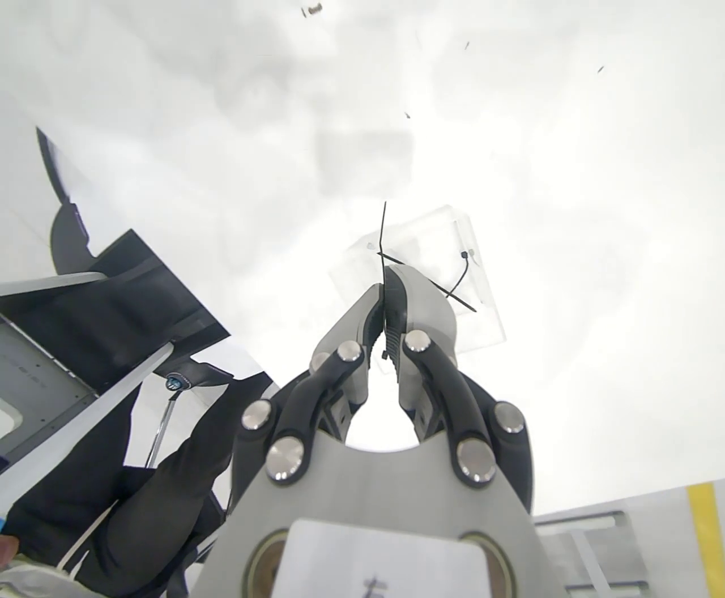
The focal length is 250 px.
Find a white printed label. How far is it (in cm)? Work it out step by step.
Location: (325, 559)
Endpoints: (282, 558), (485, 558)
Size in the image = 485 - 282 = 203 px
Actual size ≈ 3.5 cm
Distance = focal length * actual size / size in the image = 250 * 3.5 / 203 = 4.3 cm
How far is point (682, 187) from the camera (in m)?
0.160
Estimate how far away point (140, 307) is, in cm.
53.3
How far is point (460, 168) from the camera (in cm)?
16.9
